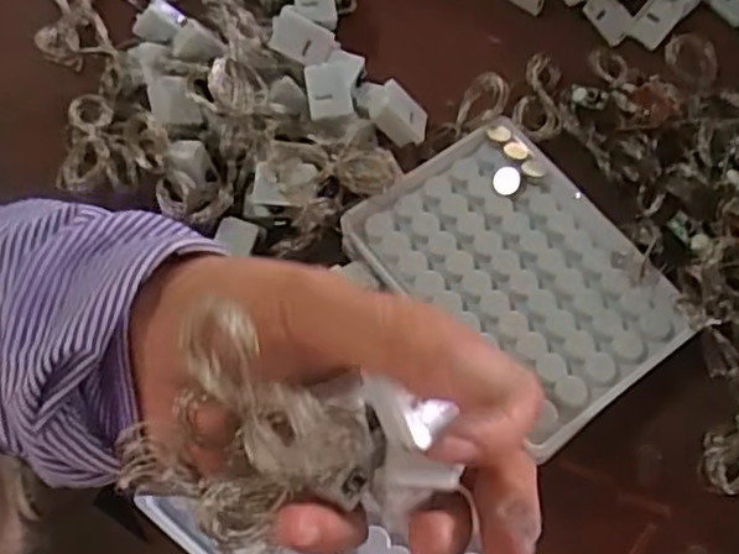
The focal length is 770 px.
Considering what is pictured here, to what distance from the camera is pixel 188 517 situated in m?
0.30

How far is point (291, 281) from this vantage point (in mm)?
214

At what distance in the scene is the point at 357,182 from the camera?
33.4cm

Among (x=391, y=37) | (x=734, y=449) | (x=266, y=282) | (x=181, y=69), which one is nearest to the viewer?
(x=266, y=282)

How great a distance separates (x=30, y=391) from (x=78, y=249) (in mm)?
45

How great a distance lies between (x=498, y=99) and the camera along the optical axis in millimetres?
356

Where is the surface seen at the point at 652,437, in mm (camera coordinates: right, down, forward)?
(118, 67, 316)

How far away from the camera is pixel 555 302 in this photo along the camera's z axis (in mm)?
319

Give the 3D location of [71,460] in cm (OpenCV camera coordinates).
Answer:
(-8.9, 5.5, 23.4)

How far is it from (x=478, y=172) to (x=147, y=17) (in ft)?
0.60

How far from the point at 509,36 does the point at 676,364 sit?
0.20m

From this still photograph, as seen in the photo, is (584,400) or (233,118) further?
(233,118)

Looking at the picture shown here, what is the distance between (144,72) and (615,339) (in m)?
0.25

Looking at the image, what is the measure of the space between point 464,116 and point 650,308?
0.12 meters

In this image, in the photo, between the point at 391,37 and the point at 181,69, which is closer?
the point at 181,69

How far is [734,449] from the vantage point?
0.970 feet

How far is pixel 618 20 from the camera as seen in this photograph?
0.42 m

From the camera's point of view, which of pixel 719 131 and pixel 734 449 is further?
pixel 719 131

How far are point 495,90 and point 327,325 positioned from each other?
19.5cm

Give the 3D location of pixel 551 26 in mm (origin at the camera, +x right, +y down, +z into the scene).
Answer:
(99, -137, 416)

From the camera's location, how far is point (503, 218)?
13.28 inches

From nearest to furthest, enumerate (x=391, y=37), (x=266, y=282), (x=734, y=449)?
(x=266, y=282) → (x=734, y=449) → (x=391, y=37)

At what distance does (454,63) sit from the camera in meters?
0.41
